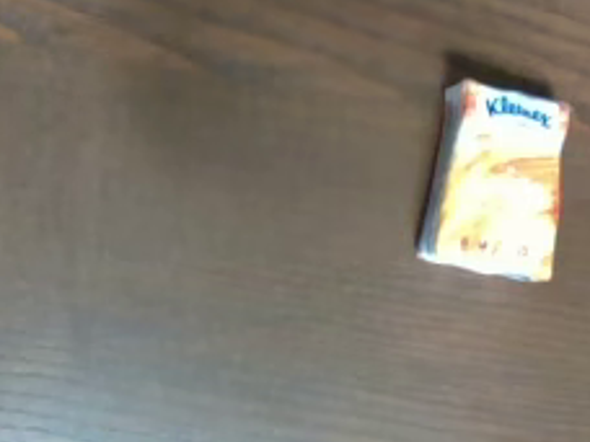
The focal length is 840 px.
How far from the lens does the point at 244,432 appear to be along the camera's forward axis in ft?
1.13

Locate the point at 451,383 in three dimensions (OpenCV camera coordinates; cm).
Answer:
(6.7, 7.0, 35.9)

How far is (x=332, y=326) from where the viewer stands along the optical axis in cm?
35.3

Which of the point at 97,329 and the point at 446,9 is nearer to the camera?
the point at 97,329

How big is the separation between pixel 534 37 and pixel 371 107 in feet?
0.27

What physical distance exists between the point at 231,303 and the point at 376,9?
0.14 metres

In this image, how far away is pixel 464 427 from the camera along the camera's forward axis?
359mm

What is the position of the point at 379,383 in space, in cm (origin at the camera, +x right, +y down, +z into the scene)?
(3.5, 6.9, 35.4)

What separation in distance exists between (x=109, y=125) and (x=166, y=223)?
4.6cm

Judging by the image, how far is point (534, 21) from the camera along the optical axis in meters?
0.38

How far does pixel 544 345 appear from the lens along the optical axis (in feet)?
1.20

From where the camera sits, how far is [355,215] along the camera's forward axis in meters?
0.36

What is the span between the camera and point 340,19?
1.187 feet

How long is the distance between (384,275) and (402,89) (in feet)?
0.26

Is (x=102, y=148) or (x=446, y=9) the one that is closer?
(x=102, y=148)

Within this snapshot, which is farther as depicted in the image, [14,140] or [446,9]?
[446,9]

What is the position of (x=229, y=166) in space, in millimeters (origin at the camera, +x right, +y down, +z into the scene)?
(-28, -23, 350)

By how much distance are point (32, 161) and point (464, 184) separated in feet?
0.57

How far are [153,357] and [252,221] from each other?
0.07m

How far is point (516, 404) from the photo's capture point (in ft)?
1.19

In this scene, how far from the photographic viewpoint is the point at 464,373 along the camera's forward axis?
360 millimetres
